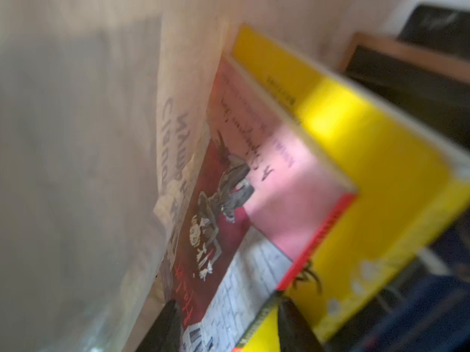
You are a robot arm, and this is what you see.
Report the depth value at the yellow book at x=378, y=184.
The depth is 6.8 centimeters.
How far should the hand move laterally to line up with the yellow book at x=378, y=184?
From here, 4.0 centimeters right.
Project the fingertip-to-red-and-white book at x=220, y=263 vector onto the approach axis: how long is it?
Roughly 3.6 centimeters ahead of the tips.
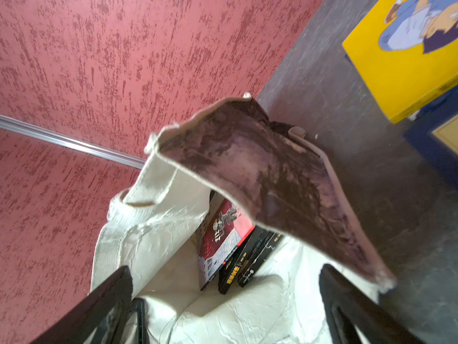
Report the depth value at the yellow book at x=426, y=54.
The depth is 18.1 centimeters.
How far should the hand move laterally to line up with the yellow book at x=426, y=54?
From here, 19.1 centimeters right.
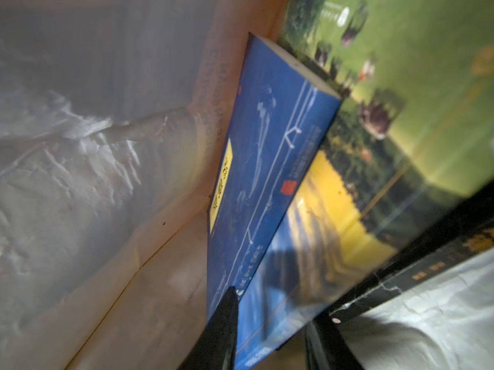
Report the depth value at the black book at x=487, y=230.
The depth is 9.2 centimeters.
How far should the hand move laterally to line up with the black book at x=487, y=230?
From here, 9.7 centimeters right.
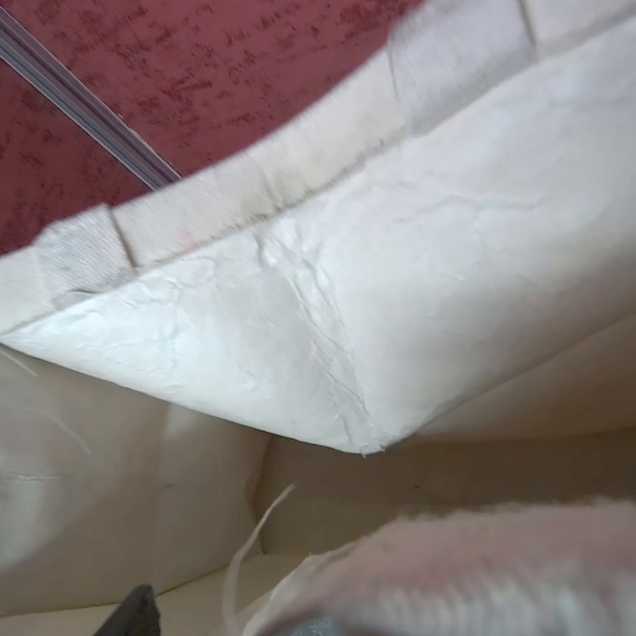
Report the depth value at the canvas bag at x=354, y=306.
The depth is 18.4 centimeters.
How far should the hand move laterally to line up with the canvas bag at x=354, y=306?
From here, 2.3 centimeters right.
